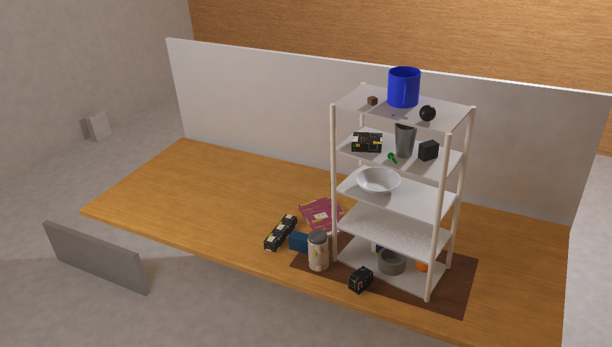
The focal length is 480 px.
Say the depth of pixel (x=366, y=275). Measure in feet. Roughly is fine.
From where the picture was taken, pixel (x=366, y=275) is about 5ft away.
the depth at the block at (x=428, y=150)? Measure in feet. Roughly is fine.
From the lens, the block at (x=428, y=150) is about 4ft away.
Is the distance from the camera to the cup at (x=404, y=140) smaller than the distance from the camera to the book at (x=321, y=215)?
yes
